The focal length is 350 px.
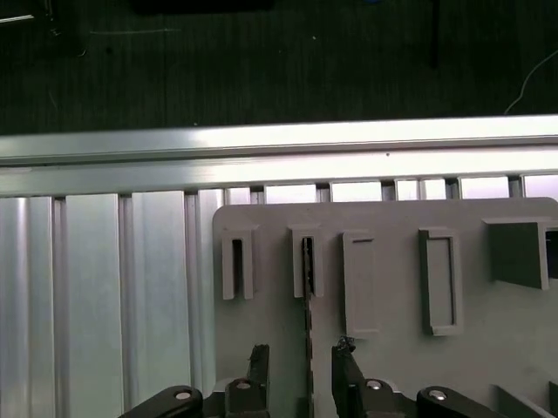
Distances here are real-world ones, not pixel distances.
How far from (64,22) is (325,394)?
128.5 cm

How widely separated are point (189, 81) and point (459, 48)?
0.85 metres

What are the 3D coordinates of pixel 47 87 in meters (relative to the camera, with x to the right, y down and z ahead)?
(-0.699, -0.384, 1.036)

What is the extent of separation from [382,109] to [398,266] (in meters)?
0.96

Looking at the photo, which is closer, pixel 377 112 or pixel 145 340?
pixel 145 340

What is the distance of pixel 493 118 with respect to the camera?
21.1 cm

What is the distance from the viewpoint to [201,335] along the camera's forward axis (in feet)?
0.66

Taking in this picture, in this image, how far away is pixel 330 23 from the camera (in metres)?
1.06

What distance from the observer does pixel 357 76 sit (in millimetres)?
1059

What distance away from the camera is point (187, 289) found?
0.664 ft

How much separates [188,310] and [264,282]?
0.05 meters

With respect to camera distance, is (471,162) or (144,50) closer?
(471,162)

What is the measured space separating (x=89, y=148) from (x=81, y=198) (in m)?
0.03

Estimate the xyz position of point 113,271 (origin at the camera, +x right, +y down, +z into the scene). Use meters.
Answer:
(-0.097, 0.034, 0.202)

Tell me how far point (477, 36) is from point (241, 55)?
0.75 meters

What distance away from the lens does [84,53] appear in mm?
1041

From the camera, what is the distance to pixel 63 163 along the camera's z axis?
20.5 cm

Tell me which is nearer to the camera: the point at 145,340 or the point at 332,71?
the point at 145,340

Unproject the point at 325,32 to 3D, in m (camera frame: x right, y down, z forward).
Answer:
(0.148, -0.561, 1.062)

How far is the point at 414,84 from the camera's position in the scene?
41.90 inches

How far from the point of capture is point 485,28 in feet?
3.56
